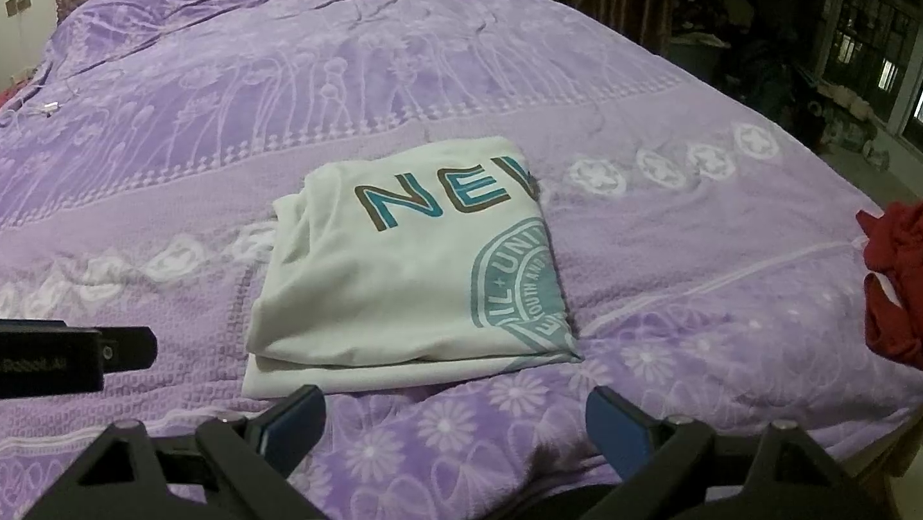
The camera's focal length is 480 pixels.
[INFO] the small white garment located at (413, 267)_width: 23.7 centimetres
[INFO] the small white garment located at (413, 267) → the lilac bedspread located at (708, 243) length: 30.2 centimetres
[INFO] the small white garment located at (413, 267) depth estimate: 36.6 centimetres
